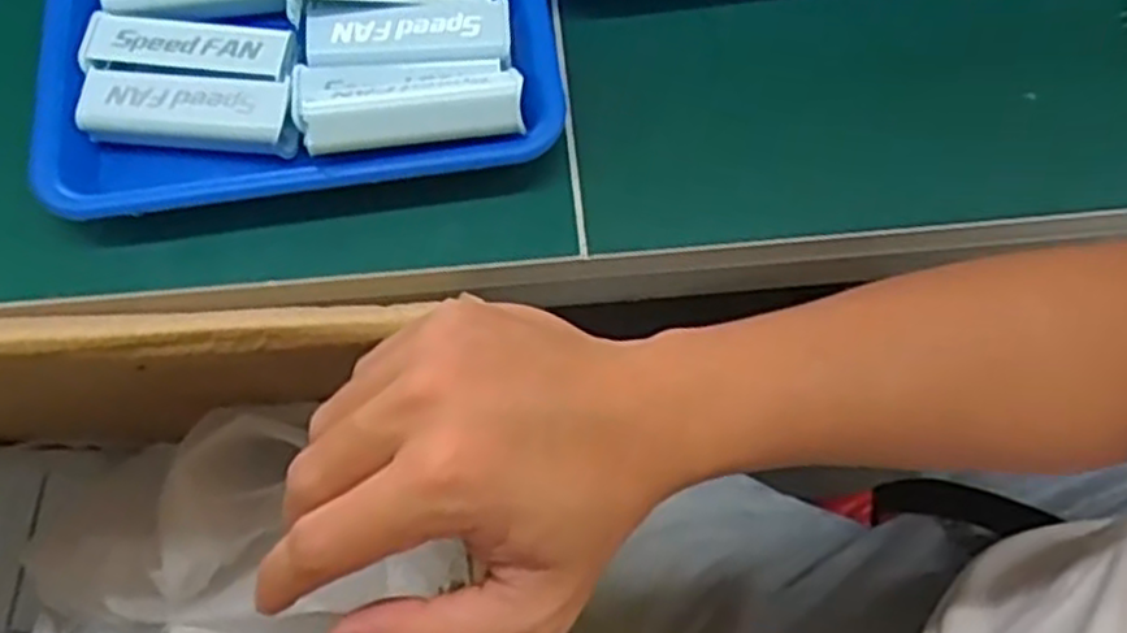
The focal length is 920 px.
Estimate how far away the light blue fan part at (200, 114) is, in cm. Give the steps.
Opposite edges: (75, 111), (295, 129)
Physical size ~ 10.7 cm
Size in the image = sqrt((295 - 75)**2 + (129 - 111)**2) = 221 px
Distance from the camera = focal length * physical size / size in the image = 920 * 10.7 / 221 = 44.5 cm
